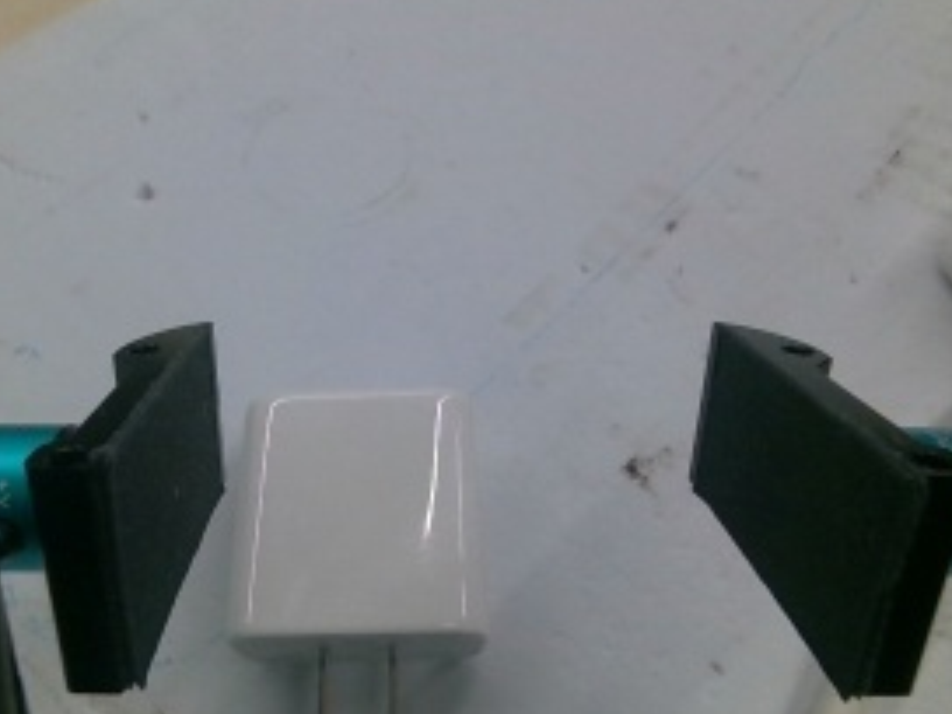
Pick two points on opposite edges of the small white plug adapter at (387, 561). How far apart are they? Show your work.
True span ≈ 4.3 cm
Edges: (236, 561), (474, 561)
Span in pixels = 474 - 236 = 238 px
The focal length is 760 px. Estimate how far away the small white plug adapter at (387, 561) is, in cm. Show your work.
Depth = focal length * true span / span in pixels = 760 * 4.3 / 238 = 13.7 cm
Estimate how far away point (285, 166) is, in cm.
22.5
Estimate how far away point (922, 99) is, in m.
0.233
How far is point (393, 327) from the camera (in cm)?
19.6
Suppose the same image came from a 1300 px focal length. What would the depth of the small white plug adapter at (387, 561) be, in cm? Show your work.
Depth = focal length * true span / span in pixels = 1300 * 4.3 / 238 = 23.5 cm
